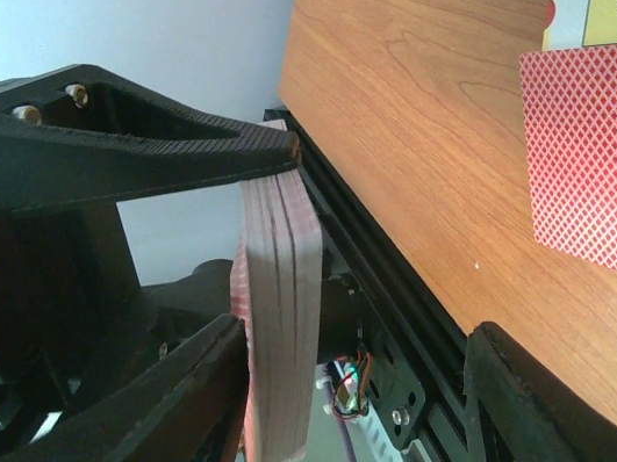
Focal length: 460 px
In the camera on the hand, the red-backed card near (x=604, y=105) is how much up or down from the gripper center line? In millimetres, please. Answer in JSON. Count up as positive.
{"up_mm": 26}
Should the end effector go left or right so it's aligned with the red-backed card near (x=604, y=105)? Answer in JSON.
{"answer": "right"}
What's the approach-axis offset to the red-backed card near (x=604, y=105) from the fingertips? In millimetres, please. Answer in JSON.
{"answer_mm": 90}
